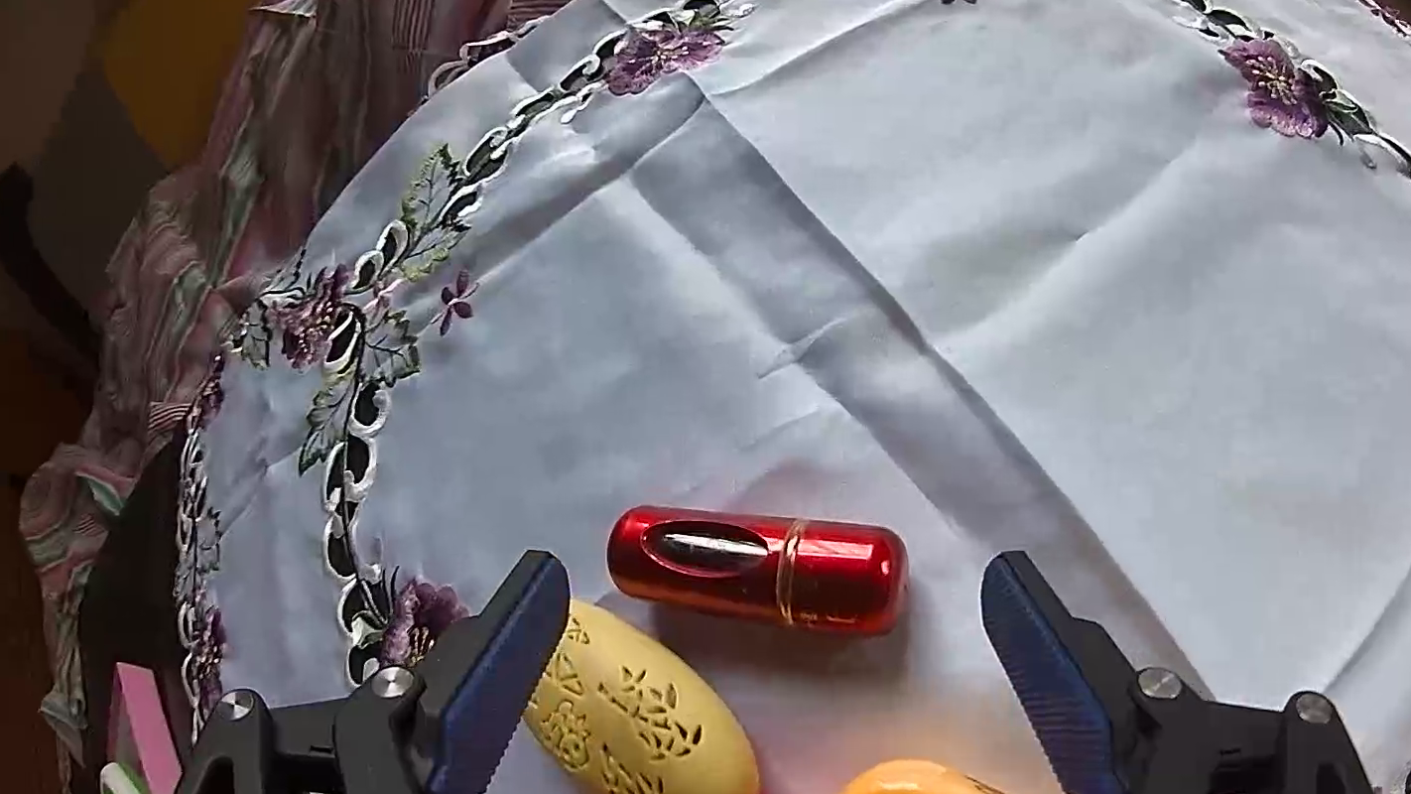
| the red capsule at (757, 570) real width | 2.4 cm. |
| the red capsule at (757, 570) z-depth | 13.1 cm. |
